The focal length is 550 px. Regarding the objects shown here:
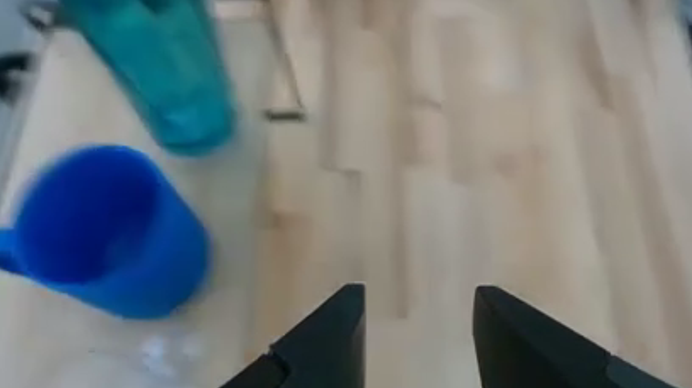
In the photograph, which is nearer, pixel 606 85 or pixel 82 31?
pixel 82 31

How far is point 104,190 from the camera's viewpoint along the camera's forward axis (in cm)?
34.0

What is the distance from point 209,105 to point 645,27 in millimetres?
500

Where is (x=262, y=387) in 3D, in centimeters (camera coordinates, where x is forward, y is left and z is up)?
(6.5, 1.0, -2.3)

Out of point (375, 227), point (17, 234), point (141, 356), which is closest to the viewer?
point (17, 234)

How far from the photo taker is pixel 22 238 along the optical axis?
0.301 metres

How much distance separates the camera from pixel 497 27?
0.625 meters

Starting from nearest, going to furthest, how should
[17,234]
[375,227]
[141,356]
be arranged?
[17,234], [141,356], [375,227]

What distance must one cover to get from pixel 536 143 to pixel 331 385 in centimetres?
53.3

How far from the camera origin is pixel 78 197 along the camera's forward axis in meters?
0.333

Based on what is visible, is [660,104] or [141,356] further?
[660,104]

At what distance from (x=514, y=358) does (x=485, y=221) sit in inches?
18.04

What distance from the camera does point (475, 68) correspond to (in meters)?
0.604

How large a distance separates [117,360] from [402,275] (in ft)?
0.838

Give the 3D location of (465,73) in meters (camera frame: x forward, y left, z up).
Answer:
(0.603, -0.132, 0.132)

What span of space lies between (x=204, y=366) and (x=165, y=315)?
42mm

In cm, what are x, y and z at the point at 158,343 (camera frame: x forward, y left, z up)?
(35.7, 12.1, -9.7)

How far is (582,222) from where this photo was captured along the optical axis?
514 millimetres

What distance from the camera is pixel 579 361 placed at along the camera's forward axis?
0.228 ft

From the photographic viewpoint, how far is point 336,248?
529mm

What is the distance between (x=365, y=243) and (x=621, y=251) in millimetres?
240

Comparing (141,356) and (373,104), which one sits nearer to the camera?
(141,356)

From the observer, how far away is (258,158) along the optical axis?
0.410 m
